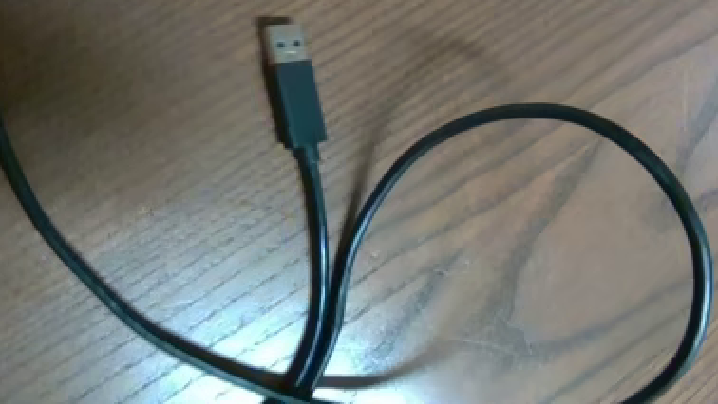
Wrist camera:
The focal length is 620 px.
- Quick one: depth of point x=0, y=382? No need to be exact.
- Point x=0, y=382 sits about 17 cm away.
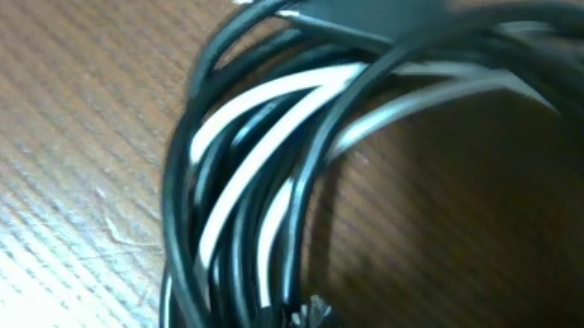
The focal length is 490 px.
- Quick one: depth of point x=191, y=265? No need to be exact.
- Point x=191, y=265 sits about 10 cm away.
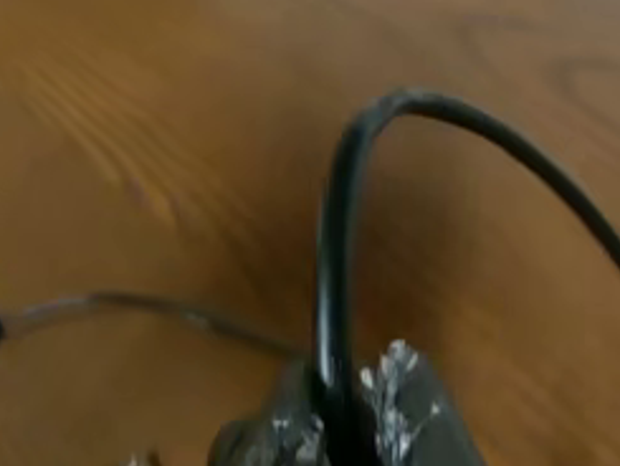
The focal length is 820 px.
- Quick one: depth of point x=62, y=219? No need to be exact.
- Point x=62, y=219 sits about 51 cm away.
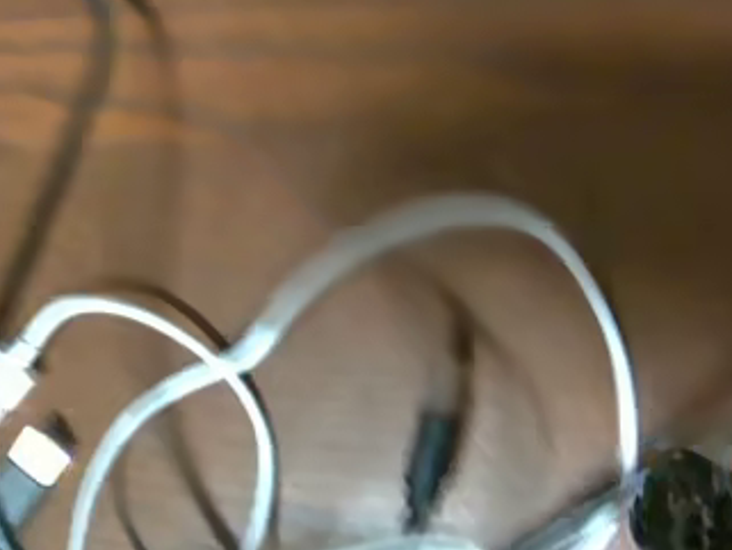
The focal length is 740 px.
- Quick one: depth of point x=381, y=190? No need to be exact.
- Point x=381, y=190 sits about 18 cm away.
